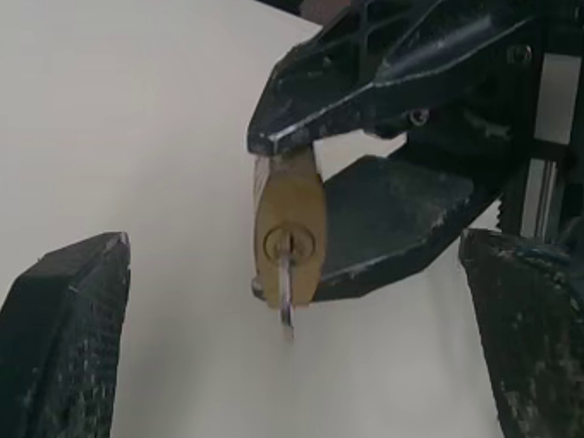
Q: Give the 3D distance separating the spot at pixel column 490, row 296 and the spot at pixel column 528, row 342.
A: 1.5 cm
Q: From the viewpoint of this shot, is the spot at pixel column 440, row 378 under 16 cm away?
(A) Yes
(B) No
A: B
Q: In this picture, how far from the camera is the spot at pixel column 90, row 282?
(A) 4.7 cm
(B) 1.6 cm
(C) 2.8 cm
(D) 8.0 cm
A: D
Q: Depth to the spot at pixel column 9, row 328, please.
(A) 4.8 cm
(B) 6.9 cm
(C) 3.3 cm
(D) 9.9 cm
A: B
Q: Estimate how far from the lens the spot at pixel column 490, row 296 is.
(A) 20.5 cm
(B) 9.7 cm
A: B
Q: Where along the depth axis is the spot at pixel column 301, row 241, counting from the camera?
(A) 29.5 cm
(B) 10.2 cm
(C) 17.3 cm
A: B
